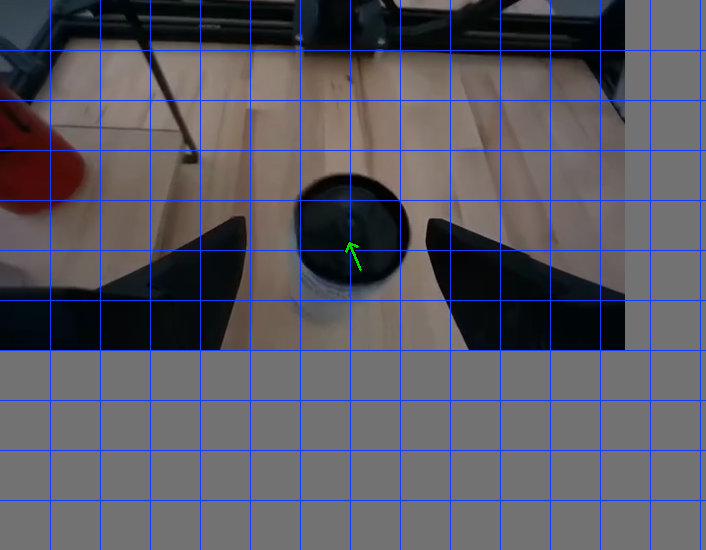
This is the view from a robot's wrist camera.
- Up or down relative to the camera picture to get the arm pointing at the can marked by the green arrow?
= down
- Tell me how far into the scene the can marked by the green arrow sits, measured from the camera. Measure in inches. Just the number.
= 5.5
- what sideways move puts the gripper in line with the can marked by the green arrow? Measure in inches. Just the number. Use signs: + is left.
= -0.2
